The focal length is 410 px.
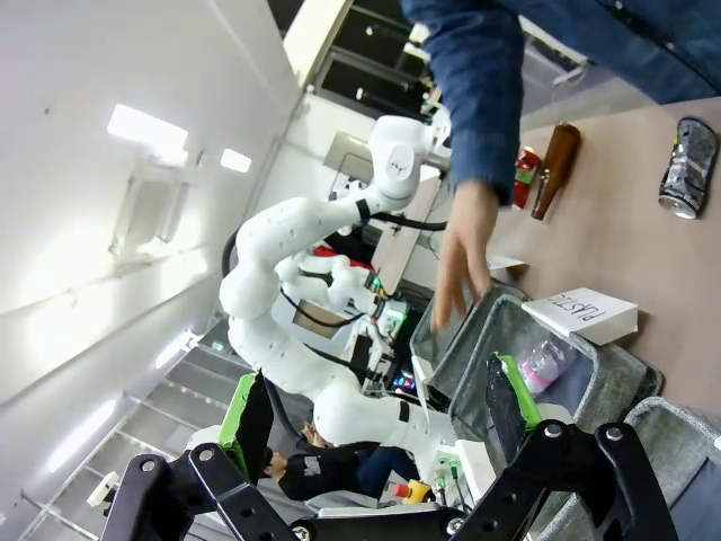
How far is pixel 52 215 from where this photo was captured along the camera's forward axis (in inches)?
73.74

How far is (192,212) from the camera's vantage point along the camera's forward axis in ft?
12.337

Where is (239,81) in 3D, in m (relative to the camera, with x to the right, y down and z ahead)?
(-1.220, -1.979, 3.680)

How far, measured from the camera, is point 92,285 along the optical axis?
8.164ft

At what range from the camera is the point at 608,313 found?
0.392 meters

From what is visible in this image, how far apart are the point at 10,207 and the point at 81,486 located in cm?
213.1

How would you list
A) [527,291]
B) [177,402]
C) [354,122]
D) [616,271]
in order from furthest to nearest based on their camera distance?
[354,122], [177,402], [527,291], [616,271]

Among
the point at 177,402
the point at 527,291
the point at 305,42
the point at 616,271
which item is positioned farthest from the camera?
the point at 305,42

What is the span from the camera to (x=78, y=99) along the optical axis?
5.689 feet

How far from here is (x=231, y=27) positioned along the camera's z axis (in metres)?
3.019

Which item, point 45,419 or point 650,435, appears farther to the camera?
point 45,419

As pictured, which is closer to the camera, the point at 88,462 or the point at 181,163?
the point at 88,462

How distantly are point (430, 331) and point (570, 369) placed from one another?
1.541 ft

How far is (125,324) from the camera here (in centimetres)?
311.4

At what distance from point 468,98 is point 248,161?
4732 mm

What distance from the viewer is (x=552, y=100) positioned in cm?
274.2

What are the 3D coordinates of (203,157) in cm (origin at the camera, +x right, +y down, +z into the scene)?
(-149.3, -115.5, 358.9)

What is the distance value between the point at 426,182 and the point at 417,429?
152.3 cm

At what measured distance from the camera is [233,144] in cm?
417.1

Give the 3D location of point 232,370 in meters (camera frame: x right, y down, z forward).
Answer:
(-1.661, 1.173, 5.067)

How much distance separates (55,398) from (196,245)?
2.240 m

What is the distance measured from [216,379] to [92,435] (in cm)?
197.1

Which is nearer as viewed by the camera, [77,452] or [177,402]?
[77,452]
